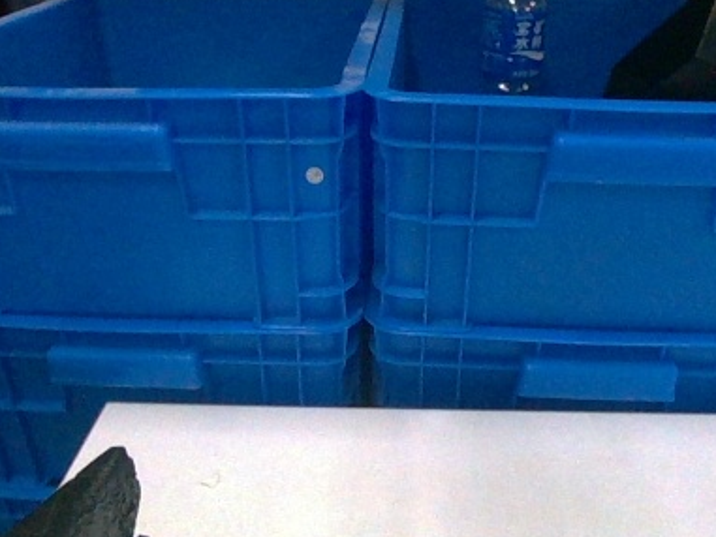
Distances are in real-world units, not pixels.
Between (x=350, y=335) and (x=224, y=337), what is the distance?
8.3cm

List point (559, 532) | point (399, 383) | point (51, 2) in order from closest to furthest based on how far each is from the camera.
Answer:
point (559, 532) < point (399, 383) < point (51, 2)

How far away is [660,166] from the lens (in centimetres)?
42.0

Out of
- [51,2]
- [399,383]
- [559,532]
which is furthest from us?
[51,2]

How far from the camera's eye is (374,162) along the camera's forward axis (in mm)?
466

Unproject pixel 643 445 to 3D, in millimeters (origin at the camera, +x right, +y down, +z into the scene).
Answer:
(182, 113, 471)

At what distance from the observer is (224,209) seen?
46.3 cm

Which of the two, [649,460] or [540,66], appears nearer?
[649,460]

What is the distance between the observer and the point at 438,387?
1.716 ft

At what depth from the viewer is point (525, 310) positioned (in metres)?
0.490

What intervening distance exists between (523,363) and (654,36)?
1.320 feet

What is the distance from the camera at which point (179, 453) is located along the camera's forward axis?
1.549ft

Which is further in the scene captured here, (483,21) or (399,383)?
(483,21)

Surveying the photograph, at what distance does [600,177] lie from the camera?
0.425 metres

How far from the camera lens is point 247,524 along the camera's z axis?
0.421m

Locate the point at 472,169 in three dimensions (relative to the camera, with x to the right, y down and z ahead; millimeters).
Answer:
(67, -57, 445)

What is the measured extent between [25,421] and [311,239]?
26.3cm

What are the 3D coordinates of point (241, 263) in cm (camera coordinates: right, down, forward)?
(-7.2, -0.3, 48.0)

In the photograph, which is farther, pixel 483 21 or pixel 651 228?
pixel 483 21

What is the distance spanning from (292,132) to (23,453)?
33.3cm

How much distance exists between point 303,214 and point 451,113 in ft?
0.350

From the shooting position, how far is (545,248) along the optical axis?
467mm

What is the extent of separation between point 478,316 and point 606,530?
154 mm
